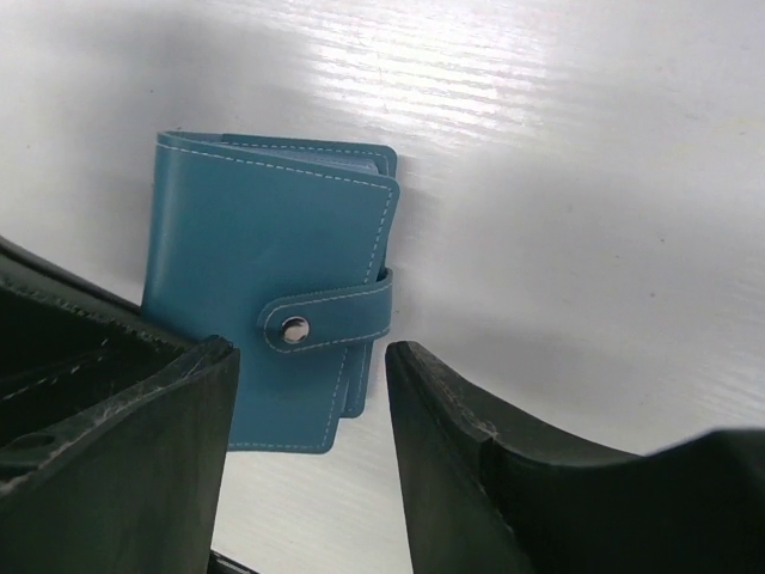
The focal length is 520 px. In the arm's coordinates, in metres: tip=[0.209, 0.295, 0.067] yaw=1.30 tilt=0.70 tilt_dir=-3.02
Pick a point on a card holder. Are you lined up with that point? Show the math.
Card holder: pixel (271, 278)
Where the gripper would land if it went straight down: (329, 328)
Error right in the image ≈ -0.017 m
Error up in the image ≈ 0.017 m
Image right, in the arm's axes = (cos(yaw), sin(yaw)) = (cos(1.30), sin(1.30)) = (0.267, 0.964)
Image up, in the arm's axes = (-sin(yaw), cos(yaw)) = (-0.964, 0.267)
Move = error right × image right + error up × image up = -0.017 × (0.267, 0.964) + 0.017 × (-0.964, 0.267) = (-0.021, -0.012) m
Goal = tip + move = (0.209, 0.295) + (-0.021, -0.012) = (0.188, 0.283) m
Distance to move = √((-0.021)² + (-0.012)²) = 0.024 m
Lined up (within 0.02 m)? 0.024 ≥ 0.02, so no
